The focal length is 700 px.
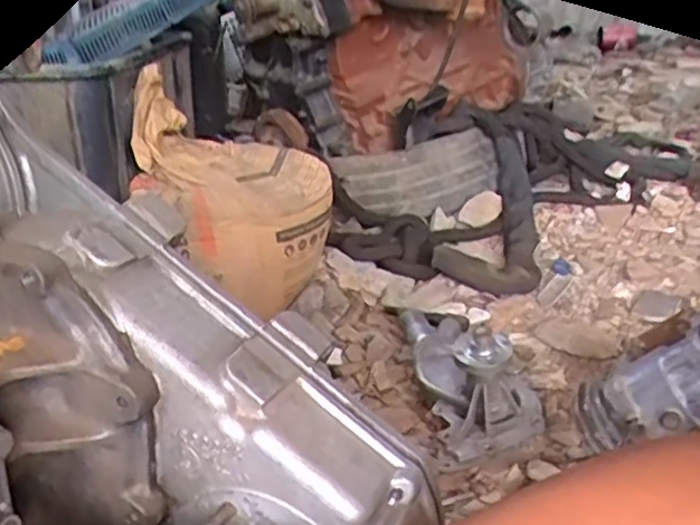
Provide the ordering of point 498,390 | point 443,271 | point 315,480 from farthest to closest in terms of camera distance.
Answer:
point 443,271 → point 498,390 → point 315,480

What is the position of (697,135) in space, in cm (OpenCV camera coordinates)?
(93.2, -34.1, 189.0)

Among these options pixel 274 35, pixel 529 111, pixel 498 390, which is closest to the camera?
pixel 498 390

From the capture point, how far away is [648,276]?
48.66 inches

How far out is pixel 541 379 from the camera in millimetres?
984

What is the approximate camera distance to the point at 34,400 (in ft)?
1.173

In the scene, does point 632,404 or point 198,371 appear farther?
point 632,404

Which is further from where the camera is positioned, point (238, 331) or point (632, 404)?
point (632, 404)

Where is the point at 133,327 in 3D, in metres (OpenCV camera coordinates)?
(-0.110, 0.033, 0.357)

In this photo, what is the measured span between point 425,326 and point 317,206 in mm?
251

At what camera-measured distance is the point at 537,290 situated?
1.174m

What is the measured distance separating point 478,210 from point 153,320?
1.090 metres

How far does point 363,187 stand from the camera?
1369mm

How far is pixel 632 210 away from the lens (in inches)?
57.17

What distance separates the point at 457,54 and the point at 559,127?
354mm

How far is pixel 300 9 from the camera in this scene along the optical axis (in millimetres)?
1246

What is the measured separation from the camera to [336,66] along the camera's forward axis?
4.453ft

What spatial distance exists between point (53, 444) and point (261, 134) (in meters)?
1.081

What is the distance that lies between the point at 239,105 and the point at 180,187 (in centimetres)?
77.4

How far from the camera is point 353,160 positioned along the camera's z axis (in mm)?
1361

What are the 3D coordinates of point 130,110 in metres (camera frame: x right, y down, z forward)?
(-0.340, -0.236, 1.089)

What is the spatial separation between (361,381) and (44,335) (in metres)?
0.704

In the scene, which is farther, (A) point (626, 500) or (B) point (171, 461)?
(B) point (171, 461)
